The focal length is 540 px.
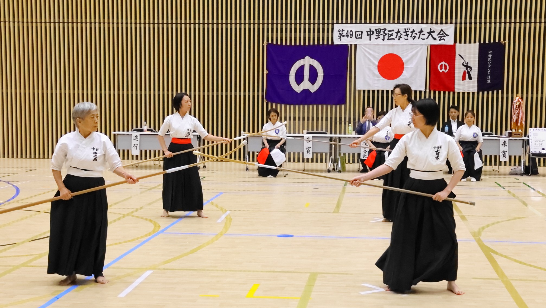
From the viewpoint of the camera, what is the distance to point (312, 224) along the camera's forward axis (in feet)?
22.1

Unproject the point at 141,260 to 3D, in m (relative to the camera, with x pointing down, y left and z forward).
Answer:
(0.97, 1.20, 4.95)

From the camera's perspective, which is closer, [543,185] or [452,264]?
[452,264]

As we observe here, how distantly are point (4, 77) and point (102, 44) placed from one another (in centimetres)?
288

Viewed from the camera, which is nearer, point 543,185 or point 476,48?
point 543,185

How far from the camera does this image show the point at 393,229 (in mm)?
4051

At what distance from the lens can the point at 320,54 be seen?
1418 cm

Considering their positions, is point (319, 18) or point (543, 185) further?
point (319, 18)

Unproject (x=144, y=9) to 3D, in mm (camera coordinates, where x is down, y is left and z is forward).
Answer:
(-3948, 3503, 14781)

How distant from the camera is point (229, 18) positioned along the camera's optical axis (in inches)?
577

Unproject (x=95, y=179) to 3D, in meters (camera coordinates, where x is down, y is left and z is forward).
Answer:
(0.20, 1.38, 4.20)

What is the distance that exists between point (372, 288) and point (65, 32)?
1311 centimetres

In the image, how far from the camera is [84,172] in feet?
13.6

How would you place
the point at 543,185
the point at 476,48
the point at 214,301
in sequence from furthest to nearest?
the point at 476,48 → the point at 543,185 → the point at 214,301

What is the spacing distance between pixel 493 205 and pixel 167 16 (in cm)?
1009

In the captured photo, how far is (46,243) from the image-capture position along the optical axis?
559 cm

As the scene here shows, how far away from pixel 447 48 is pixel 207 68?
6374 millimetres

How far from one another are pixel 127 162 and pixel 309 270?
10.9 meters

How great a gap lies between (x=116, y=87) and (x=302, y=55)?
5138mm

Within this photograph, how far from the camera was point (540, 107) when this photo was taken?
1419 cm

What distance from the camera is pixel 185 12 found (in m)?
14.8

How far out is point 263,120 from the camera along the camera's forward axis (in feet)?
48.8

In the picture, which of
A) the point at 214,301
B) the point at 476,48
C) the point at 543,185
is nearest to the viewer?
the point at 214,301
